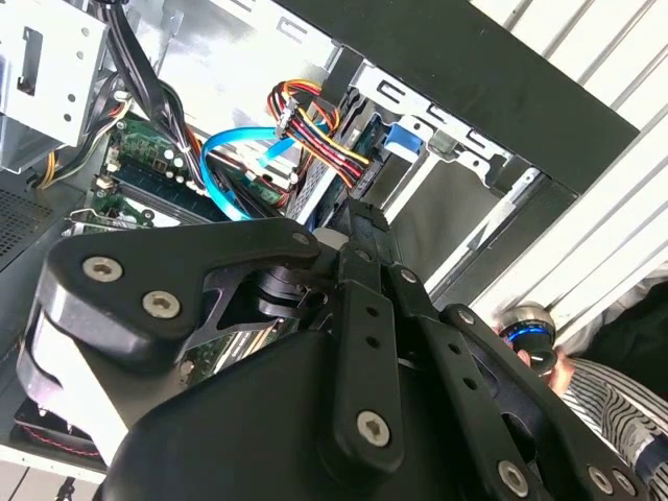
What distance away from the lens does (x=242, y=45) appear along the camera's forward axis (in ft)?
1.044

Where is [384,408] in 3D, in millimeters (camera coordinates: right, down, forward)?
(9, 26, 68)

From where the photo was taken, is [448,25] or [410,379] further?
[448,25]

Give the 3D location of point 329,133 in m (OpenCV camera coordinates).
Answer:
(-0.002, -0.072, 0.259)

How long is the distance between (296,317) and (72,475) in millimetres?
360

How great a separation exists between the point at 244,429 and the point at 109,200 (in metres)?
0.373

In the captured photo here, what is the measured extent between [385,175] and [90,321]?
0.560ft

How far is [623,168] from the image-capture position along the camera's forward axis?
37.4cm

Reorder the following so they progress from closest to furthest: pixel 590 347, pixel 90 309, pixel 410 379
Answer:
pixel 90 309, pixel 410 379, pixel 590 347

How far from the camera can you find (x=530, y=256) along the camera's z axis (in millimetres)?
431

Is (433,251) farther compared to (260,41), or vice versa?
(260,41)

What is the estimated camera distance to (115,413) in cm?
6.1

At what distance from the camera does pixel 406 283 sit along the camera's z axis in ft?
0.408

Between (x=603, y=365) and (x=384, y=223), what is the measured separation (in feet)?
2.724

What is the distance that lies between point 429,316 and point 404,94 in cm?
10.4

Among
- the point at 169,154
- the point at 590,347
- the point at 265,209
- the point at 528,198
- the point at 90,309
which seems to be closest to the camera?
the point at 90,309

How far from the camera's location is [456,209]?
11.07 inches

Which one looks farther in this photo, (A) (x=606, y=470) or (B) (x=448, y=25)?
(B) (x=448, y=25)

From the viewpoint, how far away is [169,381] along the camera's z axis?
0.230 feet

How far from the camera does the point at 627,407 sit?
2.271ft

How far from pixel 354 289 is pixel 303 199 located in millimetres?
169

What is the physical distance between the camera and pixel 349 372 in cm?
7.1

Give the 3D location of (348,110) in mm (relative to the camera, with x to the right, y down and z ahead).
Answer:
(10, -85, 252)
